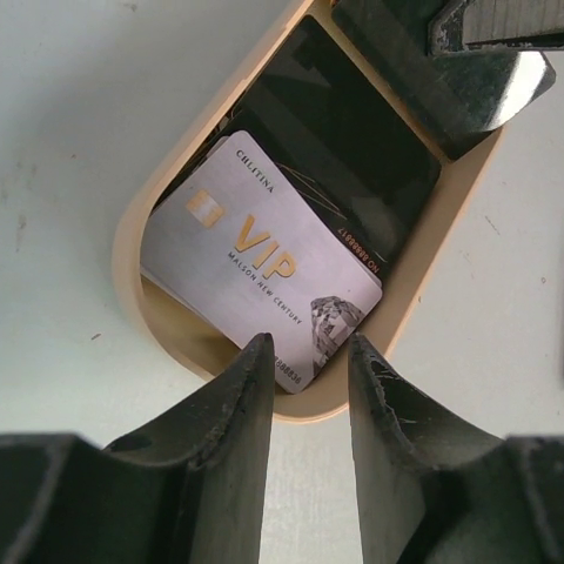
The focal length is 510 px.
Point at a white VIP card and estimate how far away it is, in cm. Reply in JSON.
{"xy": [241, 252], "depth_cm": 17.4}
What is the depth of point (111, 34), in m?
0.18
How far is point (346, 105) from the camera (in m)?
0.20
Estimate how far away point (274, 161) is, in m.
0.18
